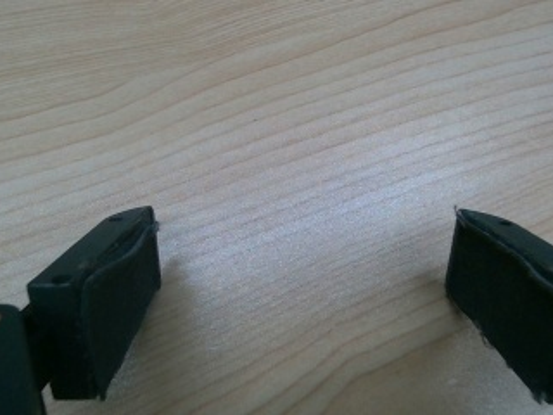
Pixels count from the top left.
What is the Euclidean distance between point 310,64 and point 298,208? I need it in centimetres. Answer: 6.3cm
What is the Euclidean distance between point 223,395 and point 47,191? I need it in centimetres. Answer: 8.4cm
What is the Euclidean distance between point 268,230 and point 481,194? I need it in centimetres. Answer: 7.3cm
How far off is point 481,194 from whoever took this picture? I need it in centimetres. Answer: 12.7cm
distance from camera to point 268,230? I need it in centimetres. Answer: 11.7cm
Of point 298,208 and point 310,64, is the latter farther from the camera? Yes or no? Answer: Yes
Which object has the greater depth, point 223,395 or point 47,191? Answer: Point 47,191
